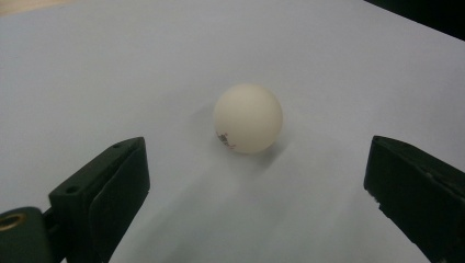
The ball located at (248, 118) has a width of 0.04 meters.
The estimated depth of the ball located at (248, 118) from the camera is 0.12 meters.
